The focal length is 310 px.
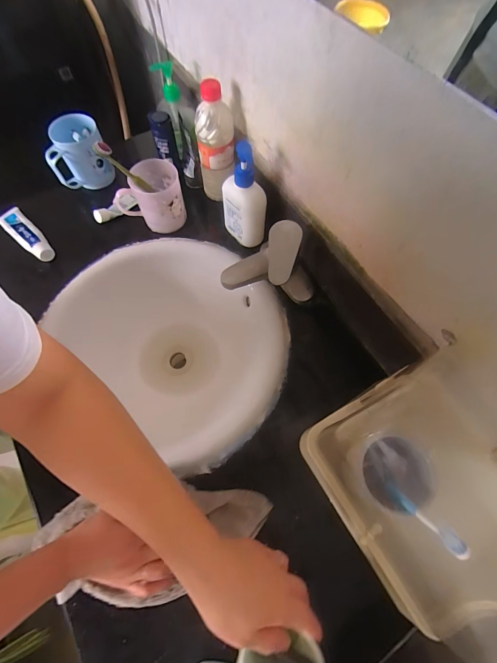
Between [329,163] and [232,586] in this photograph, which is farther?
[329,163]

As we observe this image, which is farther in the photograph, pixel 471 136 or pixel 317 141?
pixel 317 141

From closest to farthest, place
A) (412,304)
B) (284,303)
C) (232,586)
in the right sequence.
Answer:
(232,586)
(412,304)
(284,303)

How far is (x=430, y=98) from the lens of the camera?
235mm

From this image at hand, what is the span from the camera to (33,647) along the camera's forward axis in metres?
0.799

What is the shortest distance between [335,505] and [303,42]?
1.872 ft

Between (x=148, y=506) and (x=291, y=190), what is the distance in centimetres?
46.2

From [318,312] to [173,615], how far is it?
461 mm

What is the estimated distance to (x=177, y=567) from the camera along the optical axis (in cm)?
26.7

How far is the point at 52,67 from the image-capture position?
2.384ft

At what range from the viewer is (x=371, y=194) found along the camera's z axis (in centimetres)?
37.0

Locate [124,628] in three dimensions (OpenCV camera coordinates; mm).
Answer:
(-149, 356, 380)

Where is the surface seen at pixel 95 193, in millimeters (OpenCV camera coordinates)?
(-325, -295, 654)

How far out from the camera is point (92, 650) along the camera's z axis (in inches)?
14.78

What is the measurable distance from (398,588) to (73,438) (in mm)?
401

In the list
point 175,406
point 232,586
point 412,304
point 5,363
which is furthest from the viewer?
point 175,406

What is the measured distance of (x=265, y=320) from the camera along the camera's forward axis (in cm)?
56.1

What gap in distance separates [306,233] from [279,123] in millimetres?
165

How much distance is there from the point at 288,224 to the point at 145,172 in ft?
0.970

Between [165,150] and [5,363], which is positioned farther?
[165,150]

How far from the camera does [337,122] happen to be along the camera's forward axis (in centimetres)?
35.9

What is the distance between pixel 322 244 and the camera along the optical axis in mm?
480

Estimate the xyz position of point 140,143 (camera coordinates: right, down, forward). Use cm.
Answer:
(-25.7, -44.7, 72.5)
